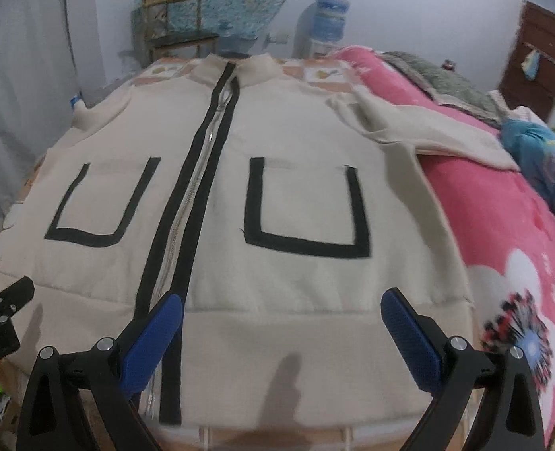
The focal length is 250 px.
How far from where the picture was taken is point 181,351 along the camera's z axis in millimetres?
154

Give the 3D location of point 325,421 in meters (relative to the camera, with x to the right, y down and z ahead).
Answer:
(0.035, 0.142, 0.133)

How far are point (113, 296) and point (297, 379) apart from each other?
16.1 centimetres

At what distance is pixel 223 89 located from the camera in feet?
1.27

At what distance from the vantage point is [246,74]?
1.257 ft

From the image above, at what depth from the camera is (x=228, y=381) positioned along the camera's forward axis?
0.14 m

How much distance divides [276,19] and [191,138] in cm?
190.1

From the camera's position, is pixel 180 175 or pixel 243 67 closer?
pixel 180 175

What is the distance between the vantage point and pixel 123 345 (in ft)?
0.21

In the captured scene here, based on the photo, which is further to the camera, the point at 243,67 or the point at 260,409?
the point at 243,67

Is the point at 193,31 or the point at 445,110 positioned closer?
the point at 445,110

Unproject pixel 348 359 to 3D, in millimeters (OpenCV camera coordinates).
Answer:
(53, 102, 161)

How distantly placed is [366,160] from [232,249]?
199 mm

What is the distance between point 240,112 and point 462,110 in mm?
650

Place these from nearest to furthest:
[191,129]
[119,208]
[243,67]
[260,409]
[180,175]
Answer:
[260,409] → [119,208] → [180,175] → [191,129] → [243,67]

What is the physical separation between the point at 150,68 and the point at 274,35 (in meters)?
1.59

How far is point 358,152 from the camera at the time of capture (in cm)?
29.7

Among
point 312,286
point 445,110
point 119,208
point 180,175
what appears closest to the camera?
point 312,286

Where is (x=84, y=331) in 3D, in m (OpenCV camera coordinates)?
(-0.163, 0.089, 0.144)

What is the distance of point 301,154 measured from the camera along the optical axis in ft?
0.96

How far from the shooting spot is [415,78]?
502mm

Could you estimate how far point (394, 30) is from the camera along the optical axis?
1.35 m

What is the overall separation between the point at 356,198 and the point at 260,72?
1.015ft
